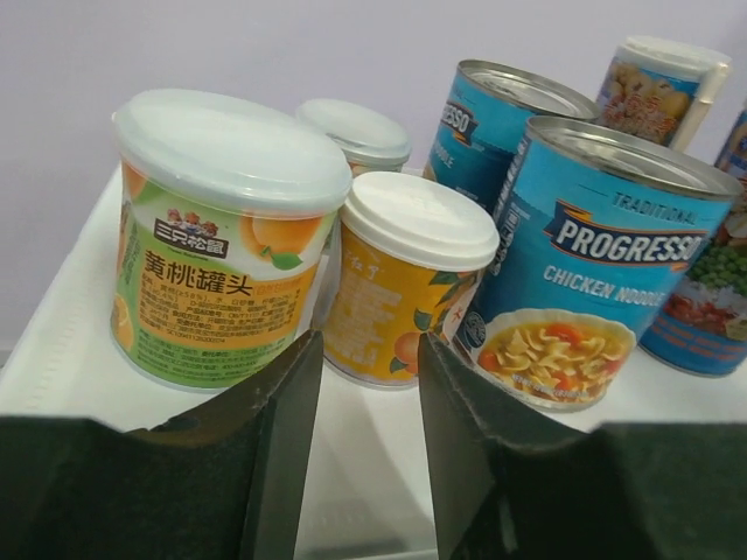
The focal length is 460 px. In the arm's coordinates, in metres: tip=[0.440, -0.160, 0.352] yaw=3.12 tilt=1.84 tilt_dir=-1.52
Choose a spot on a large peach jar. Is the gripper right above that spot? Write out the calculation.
Large peach jar: at (216, 245)
Spot straight below the gripper: (340, 417)
Offset right in the image ≈ -0.051 m
Offset up in the image ≈ 0.008 m
Image right, in the arm's axes = (cos(yaw), sin(yaw)) = (cos(3.12), sin(3.12)) = (-1.000, 0.022)
Image up, in the arm's axes = (-sin(yaw), cos(yaw)) = (-0.022, -1.000)
Move = offset right × image right + offset up × image up = -0.051 × (-1.000, 0.022) + 0.008 × (-0.022, -1.000) = (0.051, -0.009) m
New position = tip + move = (0.440, -0.160) + (0.051, -0.009) = (0.491, -0.169) m
Distance to move = √(0.051² + (-0.009)²) = 0.052 m
Lined up (within 0.02 m)? 0.052 ≥ 0.02, so no
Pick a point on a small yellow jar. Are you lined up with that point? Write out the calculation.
Small yellow jar: at (403, 280)
Spot straight below the gripper: (340, 417)
Offset right in the image ≈ 0.011 m
Offset up in the image ≈ 0.026 m
Image right, in the arm's axes = (cos(yaw), sin(yaw)) = (cos(3.12), sin(3.12)) = (-1.000, 0.022)
Image up, in the arm's axes = (-sin(yaw), cos(yaw)) = (-0.022, -1.000)
Move = offset right × image right + offset up × image up = 0.011 × (-1.000, 0.022) + 0.026 × (-0.022, -1.000) = (-0.012, -0.026) m
New position = tip + move = (0.440, -0.160) + (-0.012, -0.026) = (0.428, -0.186) m
Distance to move = √((-0.012)² + (-0.026)²) = 0.029 m
Lined up (within 0.02 m)? 0.029 ≥ 0.02, so no
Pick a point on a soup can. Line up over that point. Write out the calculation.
Soup can: at (595, 263)
Spot straight below the gripper: (340, 417)
Offset right in the image ≈ 0.080 m
Offset up in the image ≈ 0.032 m
Image right, in the arm's axes = (cos(yaw), sin(yaw)) = (cos(3.12), sin(3.12)) = (-1.000, 0.022)
Image up, in the arm's axes = (-sin(yaw), cos(yaw)) = (-0.022, -1.000)
Move = offset right × image right + offset up × image up = 0.080 × (-1.000, 0.022) + 0.032 × (-0.022, -1.000) = (-0.081, -0.030) m
New position = tip + move = (0.440, -0.160) + (-0.081, -0.030) = (0.359, -0.190) m
Distance to move = √((-0.081)² + (-0.030)²) = 0.086 m
Lined up already (within 0.02 m)? 0.086 ≥ 0.02, so no
